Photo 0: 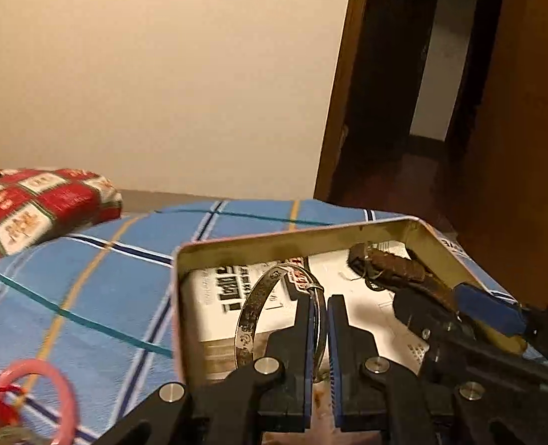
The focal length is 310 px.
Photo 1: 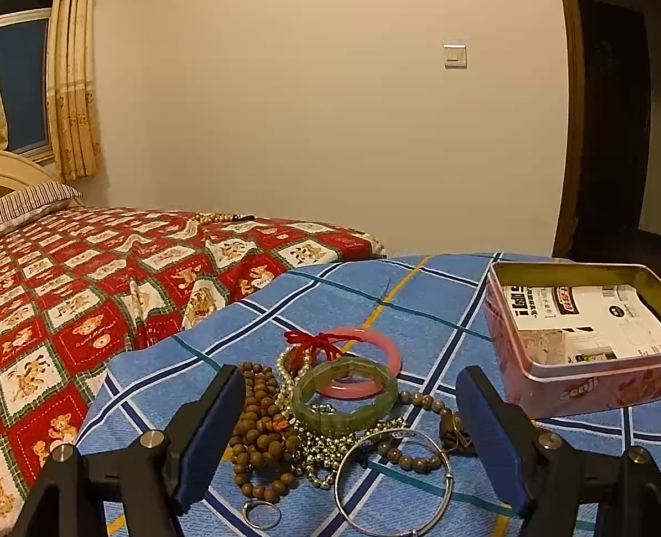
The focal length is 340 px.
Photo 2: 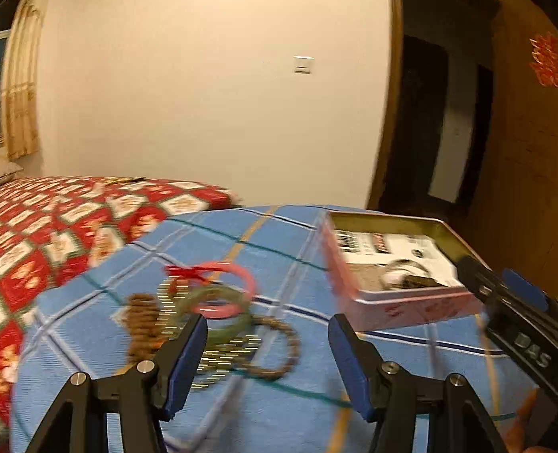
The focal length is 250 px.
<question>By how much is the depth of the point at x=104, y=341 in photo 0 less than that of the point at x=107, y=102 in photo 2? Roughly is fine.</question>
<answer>1.13 m</answer>
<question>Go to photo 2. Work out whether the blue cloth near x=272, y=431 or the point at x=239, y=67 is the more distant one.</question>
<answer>the point at x=239, y=67</answer>
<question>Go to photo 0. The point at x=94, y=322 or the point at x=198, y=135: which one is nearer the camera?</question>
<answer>the point at x=94, y=322</answer>
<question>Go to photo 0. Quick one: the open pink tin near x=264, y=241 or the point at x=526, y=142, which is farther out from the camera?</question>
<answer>the point at x=526, y=142</answer>
